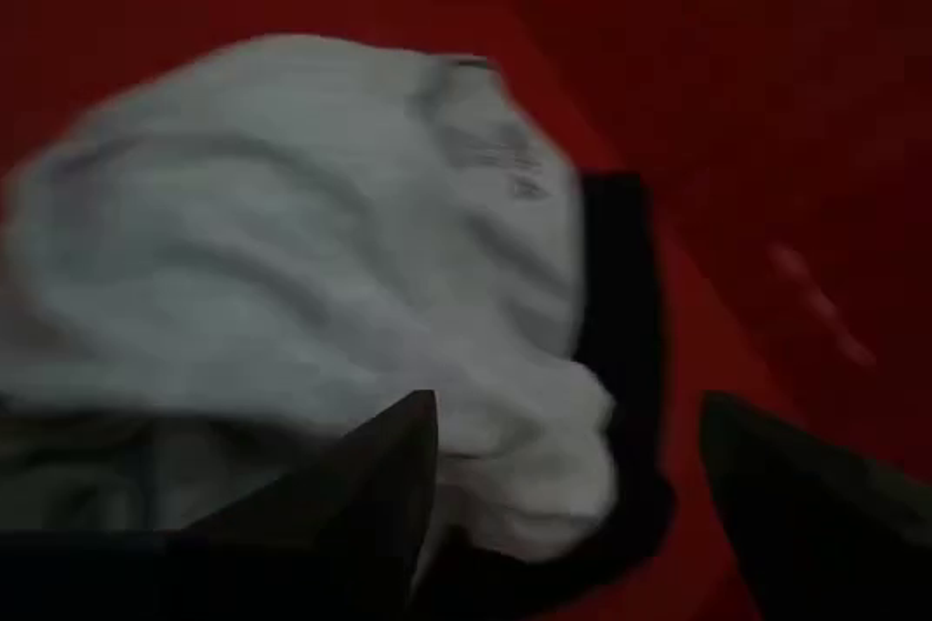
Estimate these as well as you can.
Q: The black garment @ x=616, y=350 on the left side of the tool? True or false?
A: false
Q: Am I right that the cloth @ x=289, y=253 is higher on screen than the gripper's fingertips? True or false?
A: True.
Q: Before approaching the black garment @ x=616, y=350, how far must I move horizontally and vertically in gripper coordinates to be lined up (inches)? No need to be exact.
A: The sideways and vertical offset from the gripper's axis to the black garment @ x=616, y=350 is 1 inch right and 2 inches down.
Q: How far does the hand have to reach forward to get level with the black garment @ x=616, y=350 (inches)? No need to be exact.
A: The fingertips would come level with the black garment @ x=616, y=350 after a forward move of 6 inches.
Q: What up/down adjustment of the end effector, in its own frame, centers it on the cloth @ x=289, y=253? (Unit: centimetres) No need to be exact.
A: The up/down offset of the cloth @ x=289, y=253 from the tool axis, in the end effector's frame, is 2 centimetres up.
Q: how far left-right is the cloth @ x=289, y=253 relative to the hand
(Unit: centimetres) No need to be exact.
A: The off-center distance of the cloth @ x=289, y=253 from the gripper centerline is 7 centimetres left.
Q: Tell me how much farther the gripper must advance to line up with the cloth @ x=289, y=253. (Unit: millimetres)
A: The axial distance from the jaws to the cloth @ x=289, y=253 is 36 millimetres.
